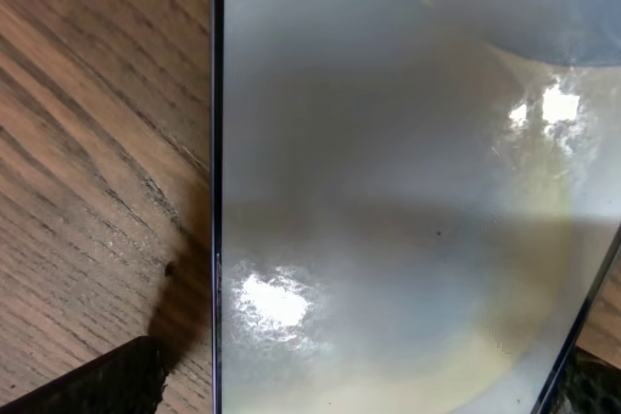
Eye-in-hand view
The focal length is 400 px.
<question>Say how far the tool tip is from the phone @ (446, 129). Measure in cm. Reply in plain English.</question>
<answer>Straight-line range from the fingertips to the phone: 5.8 centimeters.</answer>
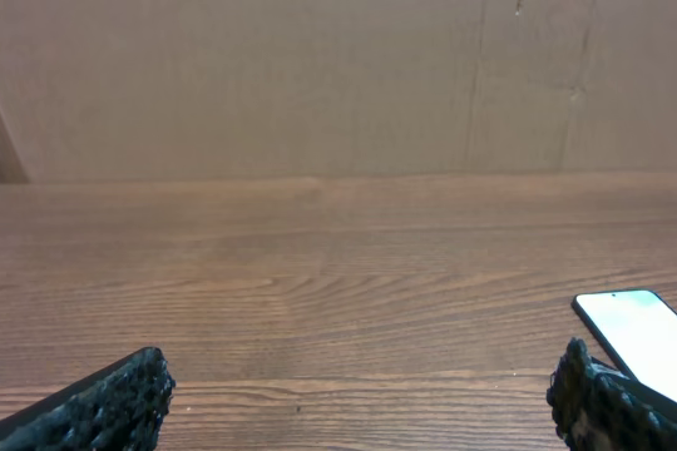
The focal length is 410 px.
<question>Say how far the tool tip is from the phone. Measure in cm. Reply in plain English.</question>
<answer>Straight-line range from the fingertips to the phone: 31.0 centimeters.</answer>
